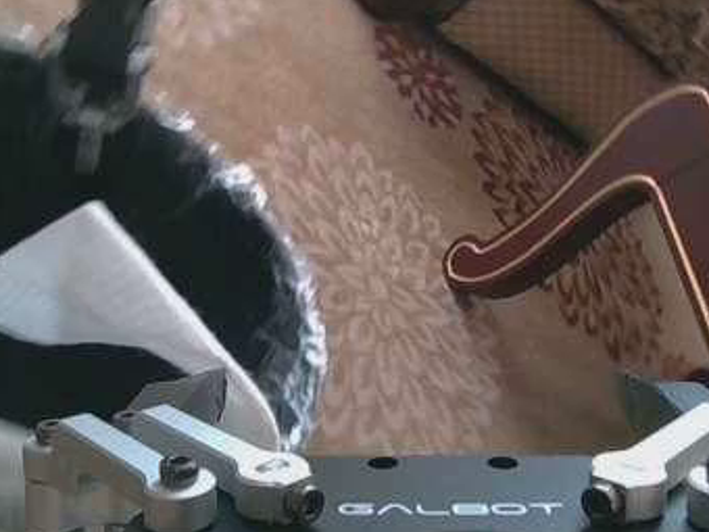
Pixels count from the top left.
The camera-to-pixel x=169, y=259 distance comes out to 39.8 cm.
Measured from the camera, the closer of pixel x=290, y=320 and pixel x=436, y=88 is pixel x=290, y=320.
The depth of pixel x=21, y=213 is 38.5 cm.
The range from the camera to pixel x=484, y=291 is 107.4 cm.
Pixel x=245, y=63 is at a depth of 100.7 cm.
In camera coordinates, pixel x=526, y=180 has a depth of 145.8 cm.
